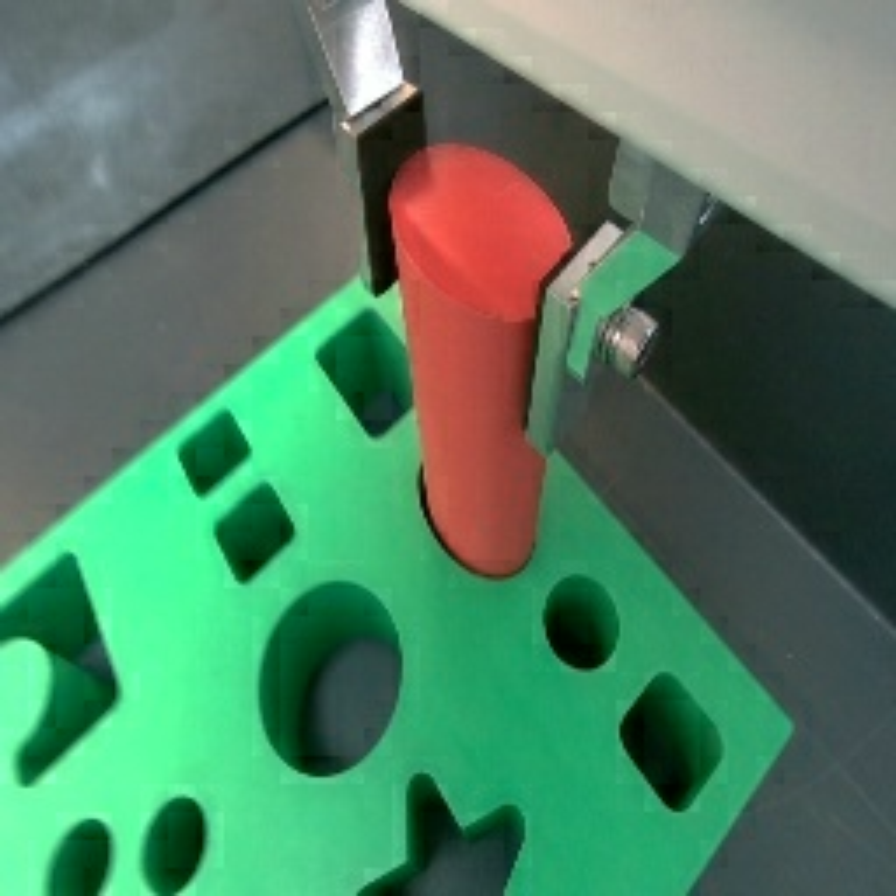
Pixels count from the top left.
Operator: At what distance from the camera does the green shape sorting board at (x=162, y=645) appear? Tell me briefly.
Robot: 0.207 meters.
